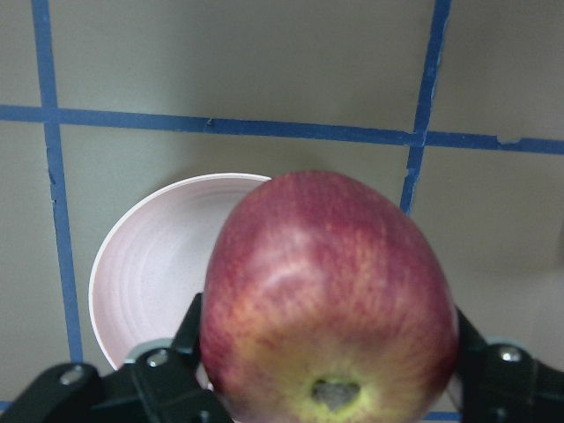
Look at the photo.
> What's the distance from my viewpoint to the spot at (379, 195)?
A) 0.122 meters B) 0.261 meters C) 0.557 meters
A
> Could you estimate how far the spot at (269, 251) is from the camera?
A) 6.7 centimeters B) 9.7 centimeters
B
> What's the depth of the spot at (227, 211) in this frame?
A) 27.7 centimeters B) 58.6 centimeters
A
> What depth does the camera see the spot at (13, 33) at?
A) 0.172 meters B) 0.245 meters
B
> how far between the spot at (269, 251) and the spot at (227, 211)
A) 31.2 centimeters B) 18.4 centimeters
B
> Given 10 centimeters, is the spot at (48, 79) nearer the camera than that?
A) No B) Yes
A
